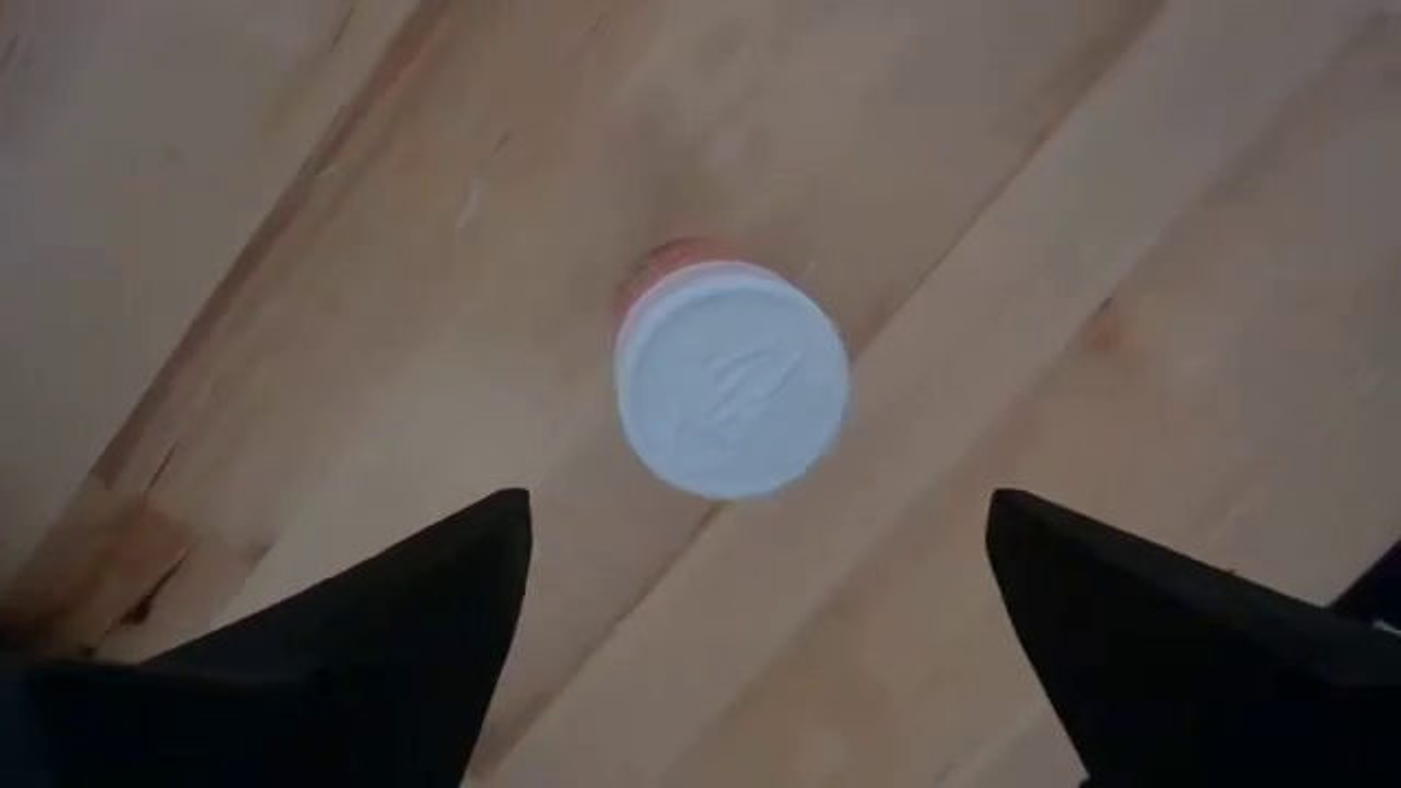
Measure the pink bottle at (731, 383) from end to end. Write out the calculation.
Real size ≈ 4.1 cm
Edge pixels: (731, 261), (731, 497)
Size in pixels = 497 - 261 = 236 px
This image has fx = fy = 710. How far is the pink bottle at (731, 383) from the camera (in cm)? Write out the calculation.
Depth = focal length * real size / size in pixels = 710 * 4.1 / 236 = 12.3 cm
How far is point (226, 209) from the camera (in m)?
0.170
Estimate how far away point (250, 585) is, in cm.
19.8
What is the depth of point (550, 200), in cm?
17.9
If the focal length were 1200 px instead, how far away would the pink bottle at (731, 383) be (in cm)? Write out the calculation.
Depth = focal length * real size / size in pixels = 1200 * 4.1 / 236 = 20.8 cm
